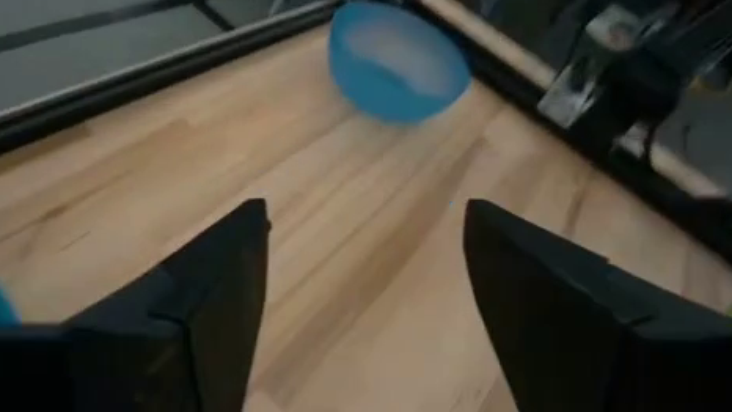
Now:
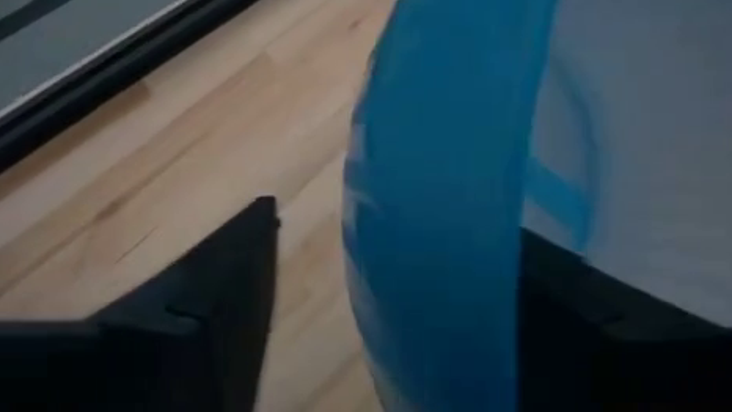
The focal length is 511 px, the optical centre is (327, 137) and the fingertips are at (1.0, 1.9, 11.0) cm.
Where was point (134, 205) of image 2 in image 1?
[77, 209]
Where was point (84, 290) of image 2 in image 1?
[30, 267]
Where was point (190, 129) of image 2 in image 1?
[125, 162]
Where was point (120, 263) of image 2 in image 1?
[65, 250]
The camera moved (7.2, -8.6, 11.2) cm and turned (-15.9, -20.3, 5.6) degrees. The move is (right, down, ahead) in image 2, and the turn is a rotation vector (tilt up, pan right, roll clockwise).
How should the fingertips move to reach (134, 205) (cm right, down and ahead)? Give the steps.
In image 1: (77, 209)
Lens distortion: small
Without the rotation = (77, 209) rotated by (15.9, 20.3, -5.6) degrees = (277, 78)
Parallax in x = 277 - 134 = 143 px
Pixels from centre = 277 - 327 = -50 px
Depth = (focal length * move right - pixels from centre * move ahead) / parallax = (511 * 7.2 - (-50) * 11.2) / 143 = (3679.2 - (-560)) / 143 = 4239.2 / 143 = 29.6 cm
Right of the camera = (x - centre x) * depth / focal length = (134 - 327) * 29.6 / 511 = -11.2 cm
Down from the camera = (y - centre y) * depth / focal length = (205 - 137) * 29.6 / 511 = 3.9 cm
From the fingertips = (right, down, depth) - fingertips = (-11.2, 3.9, 29.6) - (1.0, 1.9, 11.0) = (-12.2, 2.0, 18.6) cm
If I closed now, would that point be between the fingertips? no
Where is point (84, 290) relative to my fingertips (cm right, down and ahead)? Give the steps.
In image 1: (30, 267)
Lens distortion: small
Without the rotation = (30, 267) rotated by (15.9, 20.3, -5.6) degrees = (249, 131)
Parallax in x = 249 - 84 = 165 px
Pixels from centre = 249 - 327 = -78 px
Depth = (focal length * move right - pixels from centre * move ahead) / parallax = (511 * 7.2 - (-78) * 11.2) / 165 = (3679.2 - (-873.6)) / 165 = 4552.8 / 165 = 27.6 cm
Right of the camera: about -13.3 cm
Down from the camera: about 8.3 cm
From the fingertips = (right, down, depth) - fingertips = (-13.3, 8.3, 27.6) - (1.0, 1.9, 11.0) = (-14.3, 6.4, 16.6) cm
If I closed now, would that point be between the fingertips? no
